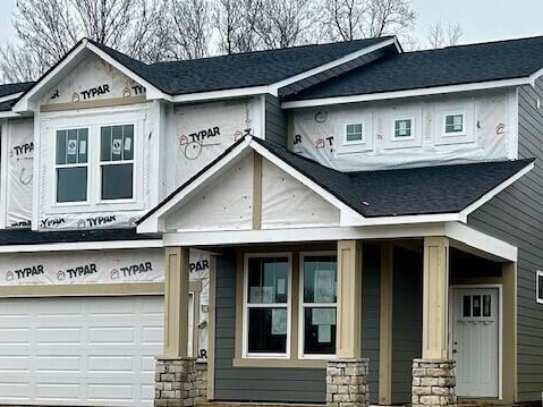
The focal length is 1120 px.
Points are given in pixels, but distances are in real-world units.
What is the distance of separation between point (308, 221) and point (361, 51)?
6.38 meters

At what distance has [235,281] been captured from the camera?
1872cm

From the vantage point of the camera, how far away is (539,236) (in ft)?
65.9

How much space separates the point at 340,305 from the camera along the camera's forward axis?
51.2 feet

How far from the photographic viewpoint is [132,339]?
19.3 m

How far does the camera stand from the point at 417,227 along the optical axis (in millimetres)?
15382

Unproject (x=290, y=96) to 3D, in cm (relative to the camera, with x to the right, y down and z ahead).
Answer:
(34, -187, 1961)

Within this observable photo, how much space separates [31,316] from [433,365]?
8330mm

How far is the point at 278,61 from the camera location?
21462mm

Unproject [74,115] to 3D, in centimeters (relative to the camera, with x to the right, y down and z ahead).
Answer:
(-360, -161, 2044)

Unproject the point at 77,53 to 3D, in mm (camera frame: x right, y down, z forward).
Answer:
(-3507, -2708, 20272)

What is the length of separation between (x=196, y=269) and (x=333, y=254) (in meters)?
2.53

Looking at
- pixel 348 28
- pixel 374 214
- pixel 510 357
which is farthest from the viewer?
pixel 348 28

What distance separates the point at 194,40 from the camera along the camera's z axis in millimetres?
41490

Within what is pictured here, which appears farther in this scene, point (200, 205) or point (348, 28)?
point (348, 28)

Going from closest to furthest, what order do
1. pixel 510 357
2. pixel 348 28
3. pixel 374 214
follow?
pixel 374 214 → pixel 510 357 → pixel 348 28

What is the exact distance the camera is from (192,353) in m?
18.4

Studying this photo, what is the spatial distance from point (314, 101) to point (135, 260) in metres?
4.14

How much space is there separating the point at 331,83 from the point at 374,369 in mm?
5429

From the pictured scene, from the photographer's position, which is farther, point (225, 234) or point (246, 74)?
point (246, 74)

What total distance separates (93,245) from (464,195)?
671 cm

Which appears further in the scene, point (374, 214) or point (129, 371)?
point (129, 371)

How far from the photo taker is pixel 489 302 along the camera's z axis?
1891cm
